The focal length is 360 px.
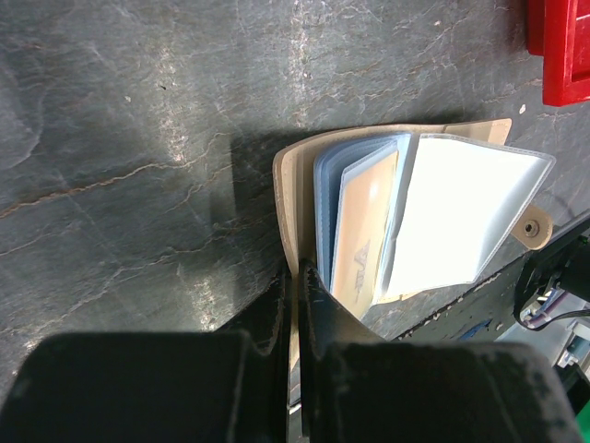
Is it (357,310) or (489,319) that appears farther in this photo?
(489,319)

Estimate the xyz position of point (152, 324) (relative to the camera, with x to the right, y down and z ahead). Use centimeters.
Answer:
(-5.4, 3.7, 13.0)

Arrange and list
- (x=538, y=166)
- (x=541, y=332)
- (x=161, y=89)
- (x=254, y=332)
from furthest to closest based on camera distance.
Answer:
1. (x=541, y=332)
2. (x=538, y=166)
3. (x=161, y=89)
4. (x=254, y=332)

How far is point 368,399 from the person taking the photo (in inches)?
1.21

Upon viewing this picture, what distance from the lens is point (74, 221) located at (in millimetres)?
100

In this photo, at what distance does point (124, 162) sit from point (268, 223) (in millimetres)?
58

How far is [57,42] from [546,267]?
446mm

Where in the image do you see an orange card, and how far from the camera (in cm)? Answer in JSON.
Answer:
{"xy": [364, 232], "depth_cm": 14.9}

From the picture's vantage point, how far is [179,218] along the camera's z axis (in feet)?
0.390

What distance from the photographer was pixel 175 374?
0.032 metres

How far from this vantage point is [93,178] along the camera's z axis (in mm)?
99

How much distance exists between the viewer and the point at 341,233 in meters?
0.134

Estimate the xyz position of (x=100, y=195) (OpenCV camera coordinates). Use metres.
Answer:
(-0.057, -0.008, 0.101)

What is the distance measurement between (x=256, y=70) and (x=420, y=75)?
82 millimetres

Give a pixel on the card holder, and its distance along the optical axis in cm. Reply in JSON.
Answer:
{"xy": [288, 185], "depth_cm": 12.0}

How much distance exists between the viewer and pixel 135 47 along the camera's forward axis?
9.1 cm

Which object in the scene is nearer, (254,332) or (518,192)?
(254,332)

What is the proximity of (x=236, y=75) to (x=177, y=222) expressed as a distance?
5.1 centimetres

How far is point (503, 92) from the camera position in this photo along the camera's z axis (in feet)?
0.671
